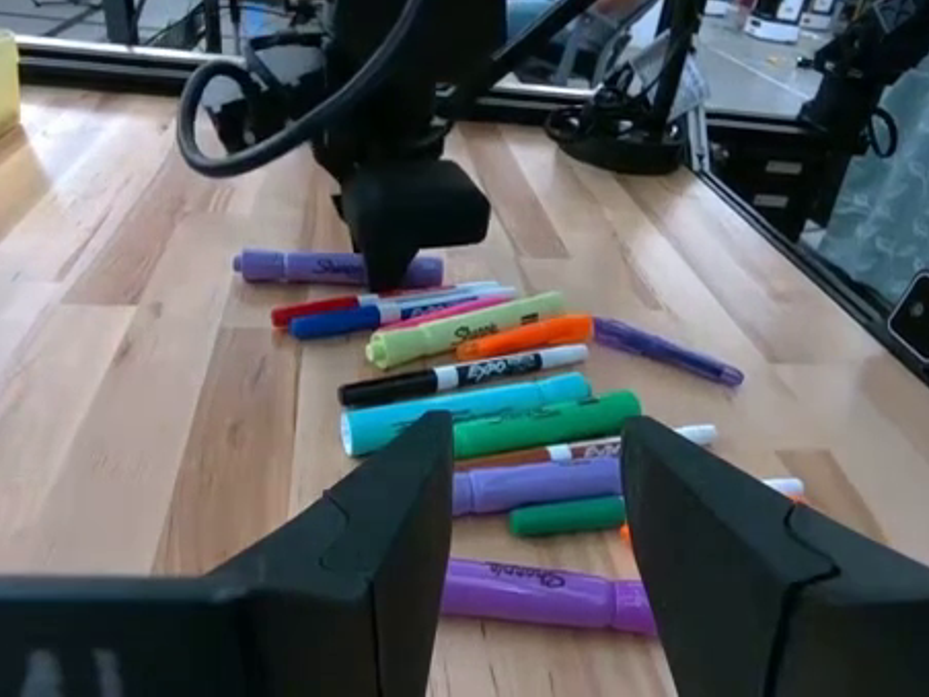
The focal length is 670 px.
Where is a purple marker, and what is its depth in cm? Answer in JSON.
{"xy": [492, 591], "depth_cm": 23.0}
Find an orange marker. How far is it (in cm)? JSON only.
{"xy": [564, 329], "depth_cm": 38.3}
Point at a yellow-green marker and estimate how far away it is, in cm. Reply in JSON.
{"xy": [395, 346], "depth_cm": 34.3}
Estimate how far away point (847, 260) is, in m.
2.998
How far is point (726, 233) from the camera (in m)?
0.562
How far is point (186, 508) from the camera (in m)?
0.257
